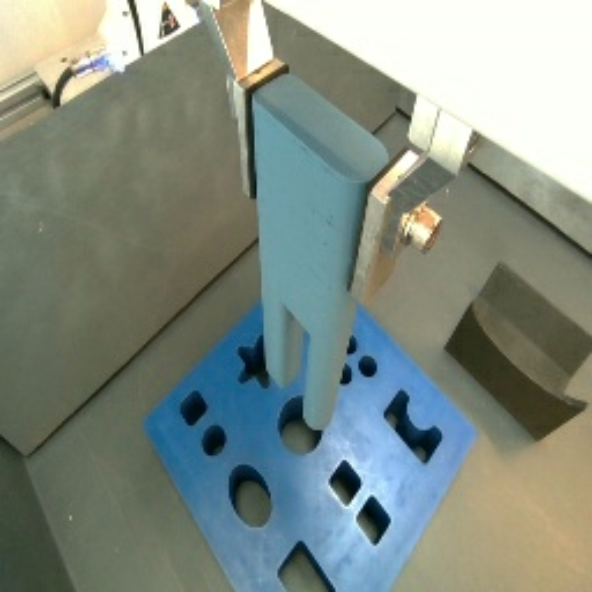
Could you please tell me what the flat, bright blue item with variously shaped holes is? A shape-sorting board
How far does the camera sit from the blue slab at (278,454) (centimetres)? ~34.2cm
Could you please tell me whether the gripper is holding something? Yes, it is.
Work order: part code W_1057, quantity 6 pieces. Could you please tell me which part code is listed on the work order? The part code listed is W_1057.
How far is it from point (220,373) over to the blue slab at (278,454) (centimetres)? ~8.8cm
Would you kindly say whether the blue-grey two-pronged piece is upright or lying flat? It is upright, with its prongs pointing down.
I need to know if point (220,373) is closer than 30cm to the camera. Answer yes or no. no
